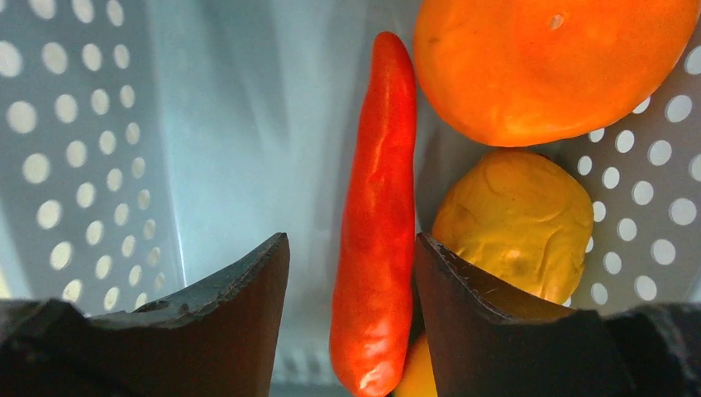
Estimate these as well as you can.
Input: After turning the picture upside down, would the long red pepper located at x=371, y=314 end up nearer the top edge than the yellow lemon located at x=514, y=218?
Output: yes
Input: To grab the yellow lemon, should the gripper move toward the left or right side of the image?
Output: right
Input: If a hand at the photo's centre retreats from the yellow lemon, does it go right or left?
Output: left
